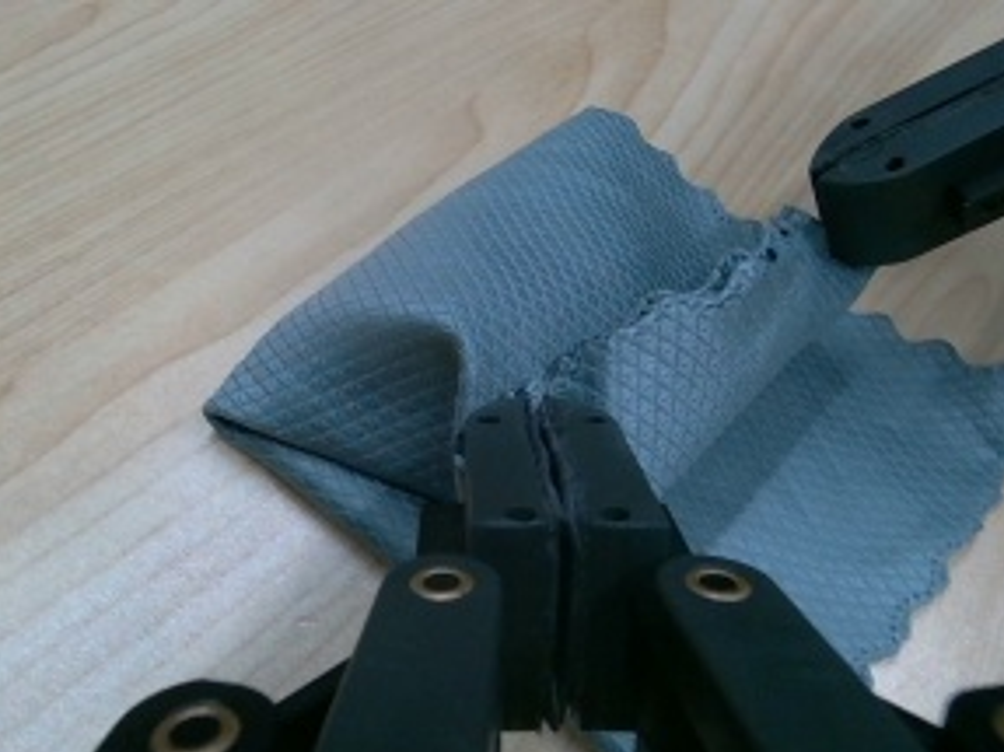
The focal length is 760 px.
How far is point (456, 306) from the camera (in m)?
0.12
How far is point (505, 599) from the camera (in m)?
0.08
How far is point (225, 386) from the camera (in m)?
0.14
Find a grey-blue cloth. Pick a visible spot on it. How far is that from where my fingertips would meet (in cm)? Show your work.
Where the fingertips would meet: pixel (523, 470), depth: about 11.4 cm
Grey-blue cloth: pixel (578, 285), depth: about 14.1 cm
Ahead = object depth - fingertip depth = 14.1 - 11.4 = 2.7 cm
Right of the fingertips: about 1.3 cm
Down from the fingertips: about -3.3 cm
Straight-line distance = sqrt(ahead^2 + right^2 + down^2) = sqrt(2.7^2 + 1.3^2 + (-3.3)^2) = 4.5 cm
